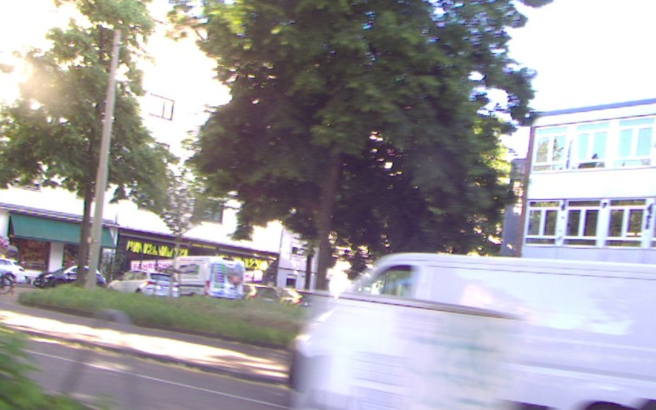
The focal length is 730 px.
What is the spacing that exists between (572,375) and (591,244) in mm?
38157

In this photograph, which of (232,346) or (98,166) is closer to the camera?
(232,346)

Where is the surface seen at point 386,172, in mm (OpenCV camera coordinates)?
(1634, -839, 20605)

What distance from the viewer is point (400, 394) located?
2.44 m

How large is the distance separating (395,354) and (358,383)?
181 mm

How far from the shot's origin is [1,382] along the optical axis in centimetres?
529

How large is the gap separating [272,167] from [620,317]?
1079cm

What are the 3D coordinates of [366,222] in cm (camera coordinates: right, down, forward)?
(115, 51, 2153)

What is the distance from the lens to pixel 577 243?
4089cm

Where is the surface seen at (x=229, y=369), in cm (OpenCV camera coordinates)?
(-173, 281, 1279)

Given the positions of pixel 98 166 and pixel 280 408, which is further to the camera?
pixel 98 166

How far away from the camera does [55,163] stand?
1160 inches

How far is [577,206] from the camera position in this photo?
122ft

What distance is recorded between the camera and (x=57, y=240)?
42.7 metres

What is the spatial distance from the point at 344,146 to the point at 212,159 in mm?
4177

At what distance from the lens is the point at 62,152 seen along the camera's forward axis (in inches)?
1184

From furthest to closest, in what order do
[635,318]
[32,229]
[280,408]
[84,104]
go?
[32,229] > [84,104] > [280,408] > [635,318]

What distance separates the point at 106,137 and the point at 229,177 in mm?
9467

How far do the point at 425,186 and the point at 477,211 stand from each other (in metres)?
1.77

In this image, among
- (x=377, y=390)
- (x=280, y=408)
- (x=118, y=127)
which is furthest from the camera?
(x=118, y=127)

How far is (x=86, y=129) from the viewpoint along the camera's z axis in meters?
34.0

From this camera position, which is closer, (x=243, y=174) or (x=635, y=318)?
(x=635, y=318)

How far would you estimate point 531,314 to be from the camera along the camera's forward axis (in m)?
7.76
